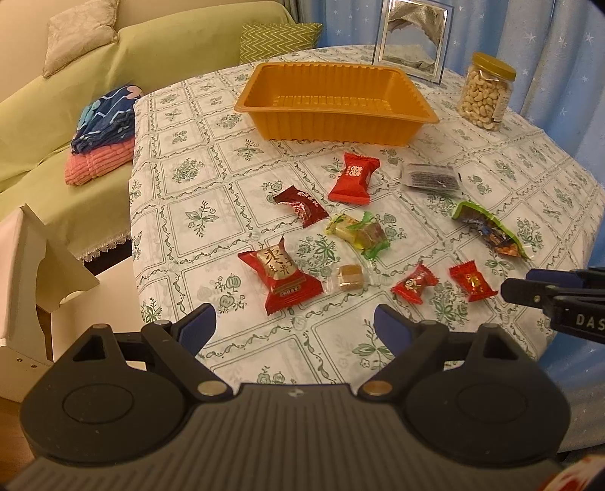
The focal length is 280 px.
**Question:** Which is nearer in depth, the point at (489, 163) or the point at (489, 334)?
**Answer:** The point at (489, 334)

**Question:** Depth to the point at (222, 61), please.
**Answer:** 119.7 cm

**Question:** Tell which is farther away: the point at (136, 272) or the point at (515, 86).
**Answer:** The point at (515, 86)

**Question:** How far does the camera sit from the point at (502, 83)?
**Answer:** 35.3 cm

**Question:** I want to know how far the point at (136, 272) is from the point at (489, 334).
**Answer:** 29.9 cm

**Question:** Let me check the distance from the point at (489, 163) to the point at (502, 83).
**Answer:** 18.5 cm

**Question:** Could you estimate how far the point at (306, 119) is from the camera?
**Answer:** 34.8 cm

